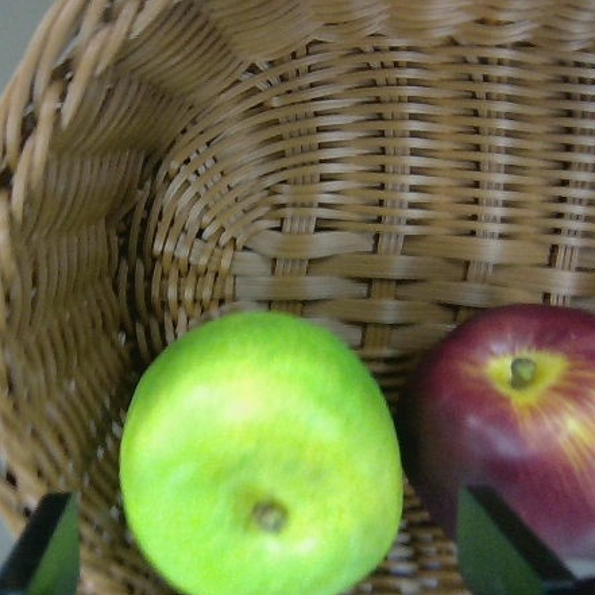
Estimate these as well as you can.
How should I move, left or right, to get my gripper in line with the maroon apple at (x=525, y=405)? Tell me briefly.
Horizontally, the maroon apple at (x=525, y=405) is offset from the gripper to the right.
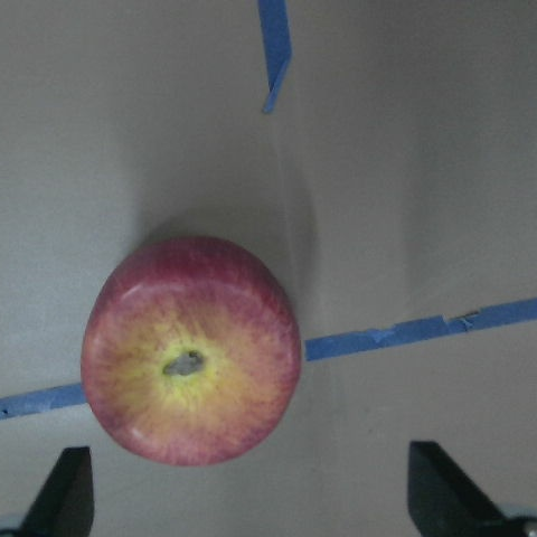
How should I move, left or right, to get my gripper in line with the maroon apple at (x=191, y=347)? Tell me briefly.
Horizontally, the maroon apple at (x=191, y=347) is offset from the gripper to the left.
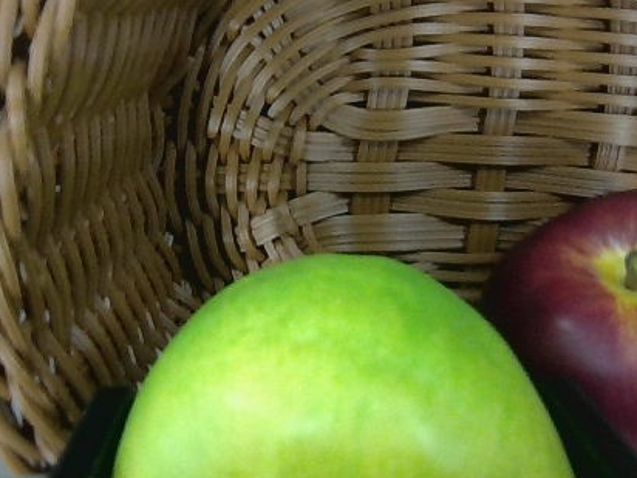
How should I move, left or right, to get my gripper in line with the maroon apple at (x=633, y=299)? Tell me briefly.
Horizontally, the maroon apple at (x=633, y=299) is offset from the gripper to the right.
